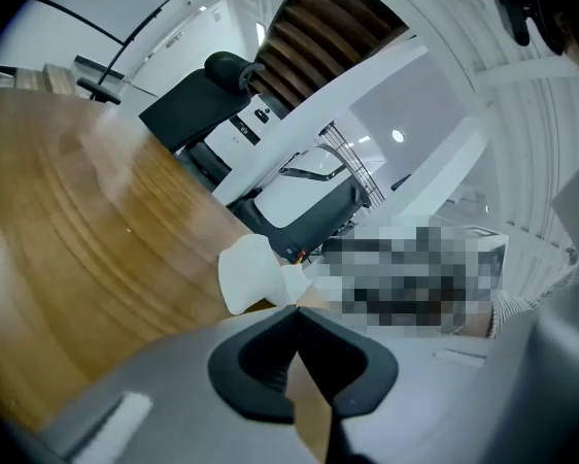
Q1. Quick one: depth of the surface at (296, 217) in centimetres? Just the number.
A1. 122.3

Q2. Check: the surface at (297, 272) nearer than 17cm to camera?
A2. No.

Q3. The surface at (311, 210) — depth in centimetres? Just the number.
A3. 121.5

Q4. Determine whether the surface at (219, 135) is positioned farther from the camera than the surface at (315, 301).
A4. Yes.

